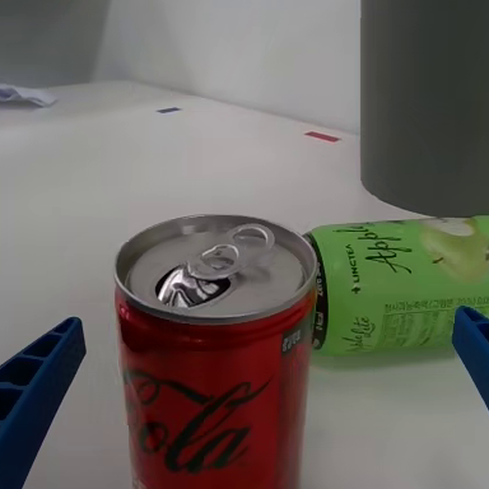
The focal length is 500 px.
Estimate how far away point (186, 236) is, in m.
0.147
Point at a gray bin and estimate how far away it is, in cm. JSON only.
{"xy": [470, 55], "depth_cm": 35.4}
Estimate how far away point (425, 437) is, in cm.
20.6
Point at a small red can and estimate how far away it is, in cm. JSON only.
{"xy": [213, 404], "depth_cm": 11.5}
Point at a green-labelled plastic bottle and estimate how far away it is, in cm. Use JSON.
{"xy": [445, 283], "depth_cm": 22.6}
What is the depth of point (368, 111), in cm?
43.7
